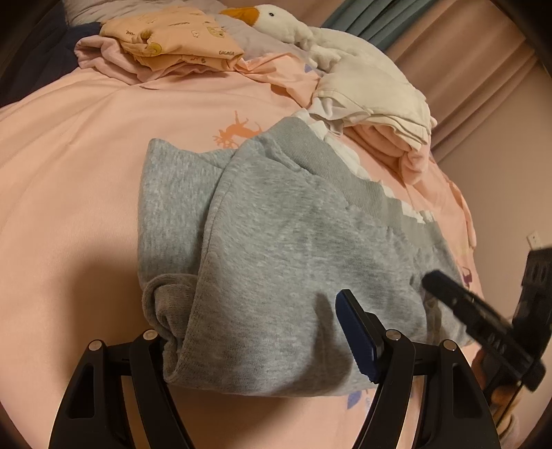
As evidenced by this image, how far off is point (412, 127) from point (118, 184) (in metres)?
0.431

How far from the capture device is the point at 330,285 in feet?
0.439

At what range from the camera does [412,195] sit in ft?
1.344

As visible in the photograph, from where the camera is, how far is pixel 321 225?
5.56 inches

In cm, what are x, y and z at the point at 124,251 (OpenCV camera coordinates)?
(-8.3, 0.8, 9.5)

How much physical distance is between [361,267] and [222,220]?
0.096m

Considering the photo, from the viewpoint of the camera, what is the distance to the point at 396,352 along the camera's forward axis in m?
0.064

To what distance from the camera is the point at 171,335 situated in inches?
3.05

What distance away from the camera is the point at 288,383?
3.58 inches

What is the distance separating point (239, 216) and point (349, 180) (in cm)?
12.1

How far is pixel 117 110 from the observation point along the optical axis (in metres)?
0.124

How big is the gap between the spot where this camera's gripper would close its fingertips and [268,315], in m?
0.029

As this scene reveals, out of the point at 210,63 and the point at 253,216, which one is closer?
the point at 253,216

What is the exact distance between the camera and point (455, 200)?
23.23 inches

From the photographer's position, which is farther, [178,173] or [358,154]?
[358,154]

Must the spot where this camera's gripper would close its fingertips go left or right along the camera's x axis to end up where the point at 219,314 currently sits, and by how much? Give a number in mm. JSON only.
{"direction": "left", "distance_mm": 24}

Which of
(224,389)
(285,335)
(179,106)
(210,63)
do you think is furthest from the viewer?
(210,63)

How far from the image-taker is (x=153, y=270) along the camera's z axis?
0.093 metres

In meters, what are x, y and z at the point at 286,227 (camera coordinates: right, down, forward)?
(0.007, -0.006, 0.138)

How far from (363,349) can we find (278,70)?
406 mm

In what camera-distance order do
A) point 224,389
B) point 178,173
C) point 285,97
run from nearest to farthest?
1. point 224,389
2. point 178,173
3. point 285,97

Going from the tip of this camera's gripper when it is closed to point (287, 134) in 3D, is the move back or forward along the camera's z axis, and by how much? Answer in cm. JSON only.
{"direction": "forward", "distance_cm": 4.8}

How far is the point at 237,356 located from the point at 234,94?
0.925 feet

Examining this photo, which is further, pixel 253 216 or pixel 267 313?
pixel 253 216

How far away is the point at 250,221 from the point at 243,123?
0.467ft

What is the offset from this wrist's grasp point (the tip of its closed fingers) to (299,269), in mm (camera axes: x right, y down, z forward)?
(16, -14, 2)

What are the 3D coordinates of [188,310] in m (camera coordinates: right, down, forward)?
(-0.037, 0.032, 0.082)
